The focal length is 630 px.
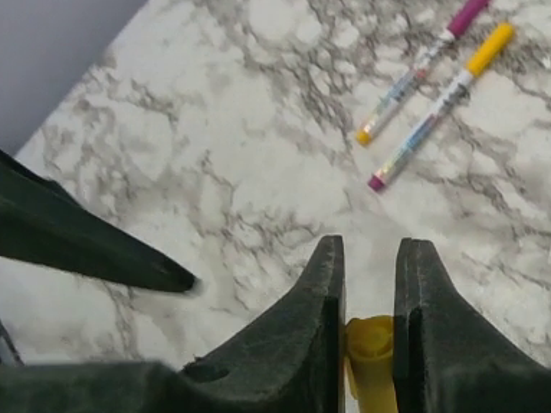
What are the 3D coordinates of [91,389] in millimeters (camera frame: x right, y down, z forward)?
(-10, 10, 37)

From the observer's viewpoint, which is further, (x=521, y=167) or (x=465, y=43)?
(x=465, y=43)

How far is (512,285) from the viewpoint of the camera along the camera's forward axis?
32.3 cm

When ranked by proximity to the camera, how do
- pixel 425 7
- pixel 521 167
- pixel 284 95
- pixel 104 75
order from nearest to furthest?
pixel 521 167 → pixel 425 7 → pixel 284 95 → pixel 104 75

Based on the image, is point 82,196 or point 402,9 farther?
point 82,196

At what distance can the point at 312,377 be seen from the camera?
78 millimetres

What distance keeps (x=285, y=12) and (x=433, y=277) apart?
47.5cm

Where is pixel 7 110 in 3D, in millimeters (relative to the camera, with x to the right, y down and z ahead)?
(-273, -102, 718)

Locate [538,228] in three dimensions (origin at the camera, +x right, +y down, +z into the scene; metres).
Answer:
(0.146, 0.013, 0.327)

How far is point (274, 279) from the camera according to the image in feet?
1.404

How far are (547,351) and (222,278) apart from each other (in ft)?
0.769

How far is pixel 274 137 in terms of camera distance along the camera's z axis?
1.600 feet

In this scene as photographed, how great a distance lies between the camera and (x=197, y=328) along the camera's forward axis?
0.451 meters

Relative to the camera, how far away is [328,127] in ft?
1.502

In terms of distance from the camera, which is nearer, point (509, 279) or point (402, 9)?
point (509, 279)

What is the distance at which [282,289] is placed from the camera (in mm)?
419

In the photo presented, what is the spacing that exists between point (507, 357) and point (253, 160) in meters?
0.419

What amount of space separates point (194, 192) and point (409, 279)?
0.412 m

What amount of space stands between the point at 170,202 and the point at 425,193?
0.226 metres

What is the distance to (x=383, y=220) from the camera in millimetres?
394

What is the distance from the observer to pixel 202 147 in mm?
533

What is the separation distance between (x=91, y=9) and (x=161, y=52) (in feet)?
0.432

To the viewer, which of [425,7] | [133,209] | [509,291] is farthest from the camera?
[133,209]
